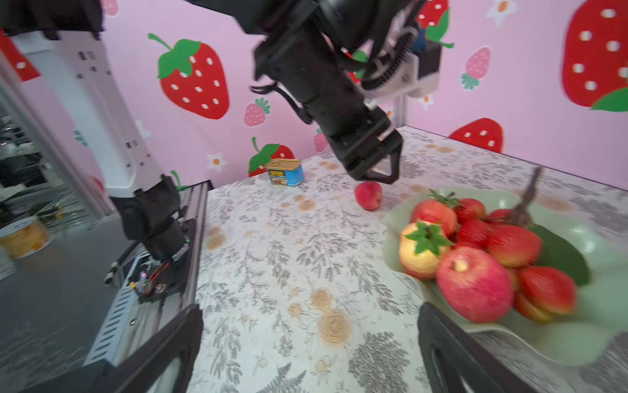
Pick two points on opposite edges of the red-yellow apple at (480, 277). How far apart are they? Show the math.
Physical size ≈ 5.3 cm
Edge pixels: (451, 306), (497, 261)
Apparent size = √((497 - 451)² + (306 - 261)²) = 64 px
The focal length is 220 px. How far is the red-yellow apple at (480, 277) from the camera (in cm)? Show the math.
Distance from the camera = focal length × physical size / apparent size = 220 × 5.3 / 64 = 18.2 cm
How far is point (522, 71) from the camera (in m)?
0.479
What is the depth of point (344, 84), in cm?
20.7
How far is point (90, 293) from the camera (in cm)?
39.2
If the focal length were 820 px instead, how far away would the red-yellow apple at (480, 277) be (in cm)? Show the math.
Distance from the camera = focal length × physical size / apparent size = 820 × 5.3 / 64 = 67.9 cm
